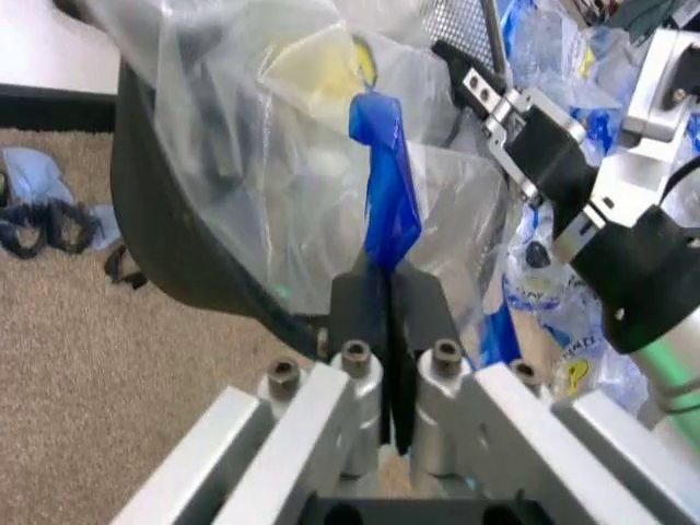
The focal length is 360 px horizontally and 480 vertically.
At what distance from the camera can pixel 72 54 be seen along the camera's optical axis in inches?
16.19

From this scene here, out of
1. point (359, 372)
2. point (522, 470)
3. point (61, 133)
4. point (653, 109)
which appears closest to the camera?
point (522, 470)

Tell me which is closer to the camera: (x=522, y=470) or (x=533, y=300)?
(x=522, y=470)

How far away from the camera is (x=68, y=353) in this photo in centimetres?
39.1

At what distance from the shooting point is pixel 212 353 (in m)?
0.47

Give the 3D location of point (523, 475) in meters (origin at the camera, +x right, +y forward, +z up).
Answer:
(0.031, 0.062, -0.027)

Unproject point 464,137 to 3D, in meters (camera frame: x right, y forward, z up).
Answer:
(0.082, 0.250, 0.069)

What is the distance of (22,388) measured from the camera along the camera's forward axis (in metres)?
0.36

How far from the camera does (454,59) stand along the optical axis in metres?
0.25

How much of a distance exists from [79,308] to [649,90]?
1.763 ft

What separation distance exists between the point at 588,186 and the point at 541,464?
0.19 meters

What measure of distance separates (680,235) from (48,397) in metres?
0.54

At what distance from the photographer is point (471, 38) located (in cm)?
25.1

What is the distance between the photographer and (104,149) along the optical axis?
0.49m

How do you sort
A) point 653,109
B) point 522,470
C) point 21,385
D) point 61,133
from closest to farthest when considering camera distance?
point 522,470 → point 653,109 → point 21,385 → point 61,133

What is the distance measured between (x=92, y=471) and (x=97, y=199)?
25.5 centimetres

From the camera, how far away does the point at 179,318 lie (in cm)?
46.7

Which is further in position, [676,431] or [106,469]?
[106,469]

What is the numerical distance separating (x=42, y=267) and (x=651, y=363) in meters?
0.56

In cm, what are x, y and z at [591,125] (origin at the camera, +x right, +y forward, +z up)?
(57.1, 82.7, 25.0)

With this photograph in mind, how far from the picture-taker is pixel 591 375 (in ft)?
2.73

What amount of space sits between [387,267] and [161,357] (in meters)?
0.41

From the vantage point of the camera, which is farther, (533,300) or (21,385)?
(533,300)
